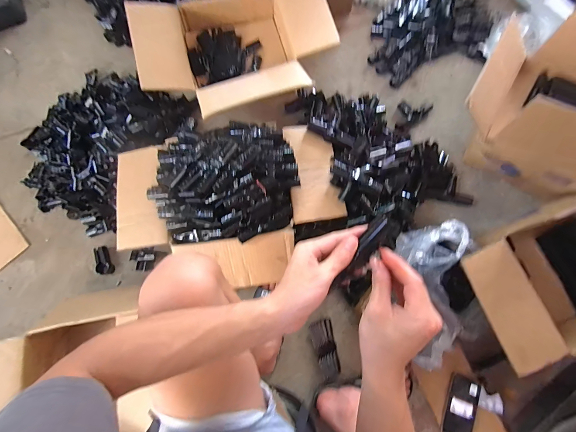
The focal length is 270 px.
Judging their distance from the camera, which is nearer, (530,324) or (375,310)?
(375,310)

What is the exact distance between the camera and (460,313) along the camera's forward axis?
0.700 meters

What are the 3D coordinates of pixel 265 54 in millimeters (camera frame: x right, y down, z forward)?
(-76, -537, 907)

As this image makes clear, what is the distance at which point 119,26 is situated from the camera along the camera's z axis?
928mm

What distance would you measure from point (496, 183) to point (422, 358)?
57.0 cm

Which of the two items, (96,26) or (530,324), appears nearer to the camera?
(530,324)

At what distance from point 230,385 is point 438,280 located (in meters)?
0.505

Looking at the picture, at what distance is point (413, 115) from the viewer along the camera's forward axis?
0.870 meters

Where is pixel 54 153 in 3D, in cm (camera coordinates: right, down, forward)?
(-67.7, -18.1, 79.1)

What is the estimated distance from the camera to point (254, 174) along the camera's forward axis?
1.993 feet

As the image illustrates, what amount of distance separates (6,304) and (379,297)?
1.031 meters

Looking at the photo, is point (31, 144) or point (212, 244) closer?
point (212, 244)

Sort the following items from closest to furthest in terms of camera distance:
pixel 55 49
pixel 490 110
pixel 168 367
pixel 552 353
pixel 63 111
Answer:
pixel 168 367 < pixel 552 353 < pixel 490 110 < pixel 63 111 < pixel 55 49

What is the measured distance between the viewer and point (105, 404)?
0.880 feet

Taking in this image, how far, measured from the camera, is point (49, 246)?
0.820m

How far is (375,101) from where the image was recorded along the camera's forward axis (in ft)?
2.615

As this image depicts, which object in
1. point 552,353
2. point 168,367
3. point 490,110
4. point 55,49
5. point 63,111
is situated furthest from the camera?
point 55,49

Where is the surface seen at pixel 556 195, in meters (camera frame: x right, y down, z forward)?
(0.755, -0.058, 0.766)

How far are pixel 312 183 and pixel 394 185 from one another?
0.666 ft

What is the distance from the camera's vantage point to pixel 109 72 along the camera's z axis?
922 millimetres

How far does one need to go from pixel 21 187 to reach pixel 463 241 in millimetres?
1260

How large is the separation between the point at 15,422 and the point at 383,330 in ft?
1.120

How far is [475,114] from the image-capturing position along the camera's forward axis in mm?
709
